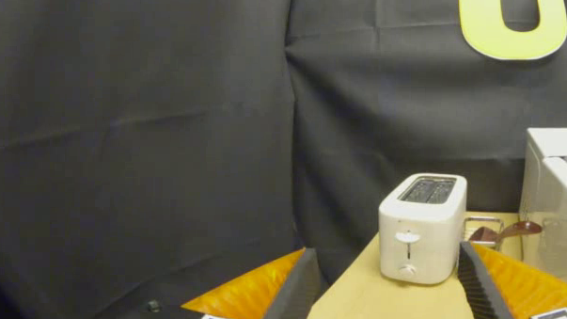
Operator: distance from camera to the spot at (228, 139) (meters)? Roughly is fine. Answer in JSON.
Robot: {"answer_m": 0.74}
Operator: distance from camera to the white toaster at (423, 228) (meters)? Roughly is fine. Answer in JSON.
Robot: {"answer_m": 0.43}
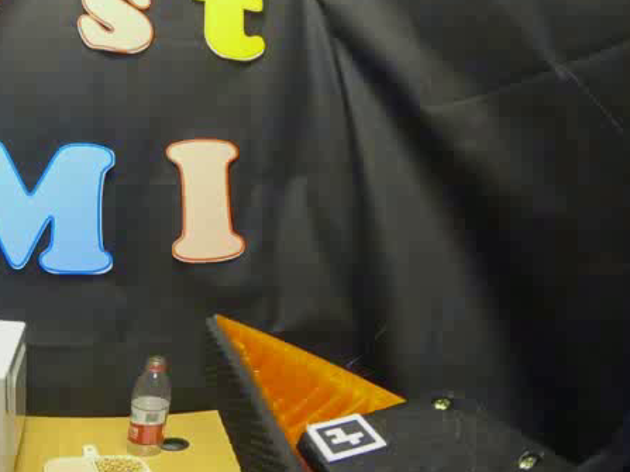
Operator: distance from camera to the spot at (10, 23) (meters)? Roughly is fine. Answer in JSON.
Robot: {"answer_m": 0.69}
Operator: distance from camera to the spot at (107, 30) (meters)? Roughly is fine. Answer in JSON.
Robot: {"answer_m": 0.83}
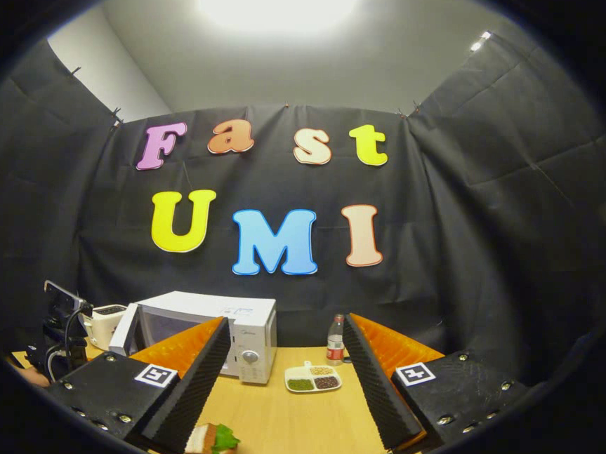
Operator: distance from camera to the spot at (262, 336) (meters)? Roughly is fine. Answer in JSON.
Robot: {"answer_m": 0.49}
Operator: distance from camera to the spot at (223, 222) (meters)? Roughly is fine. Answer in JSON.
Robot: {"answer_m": 0.91}
